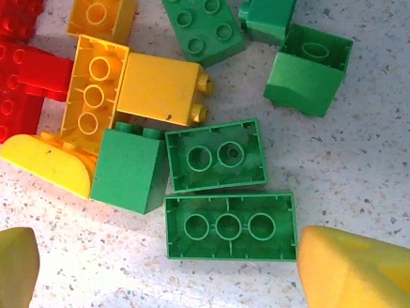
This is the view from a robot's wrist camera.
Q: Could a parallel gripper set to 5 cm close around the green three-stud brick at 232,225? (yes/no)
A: yes
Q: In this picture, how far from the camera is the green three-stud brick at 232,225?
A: 18 cm
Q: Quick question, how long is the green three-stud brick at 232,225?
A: 6 cm
